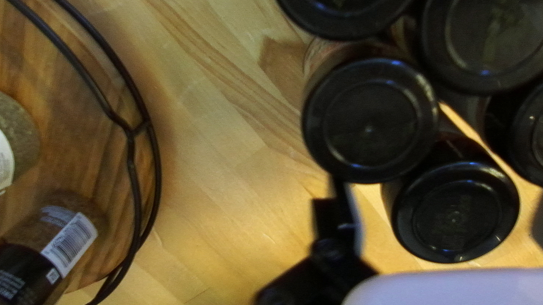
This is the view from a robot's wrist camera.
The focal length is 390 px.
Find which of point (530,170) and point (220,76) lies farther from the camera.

point (220,76)

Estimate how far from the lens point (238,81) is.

9.1 in

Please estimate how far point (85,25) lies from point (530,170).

8.4 in

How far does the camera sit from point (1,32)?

7.9 in

